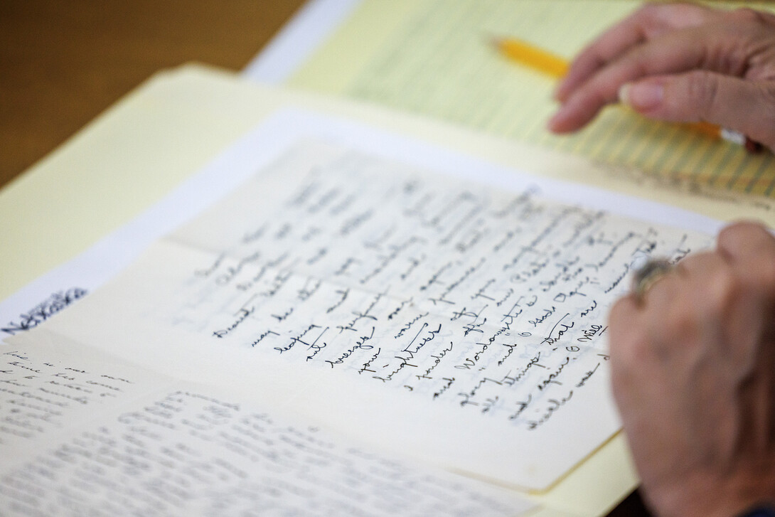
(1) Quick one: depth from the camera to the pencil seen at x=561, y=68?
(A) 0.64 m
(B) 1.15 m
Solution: A
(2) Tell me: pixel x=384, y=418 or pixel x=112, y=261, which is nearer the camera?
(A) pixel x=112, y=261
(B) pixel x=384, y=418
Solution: B
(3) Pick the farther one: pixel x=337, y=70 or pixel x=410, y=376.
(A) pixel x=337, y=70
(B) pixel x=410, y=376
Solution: A
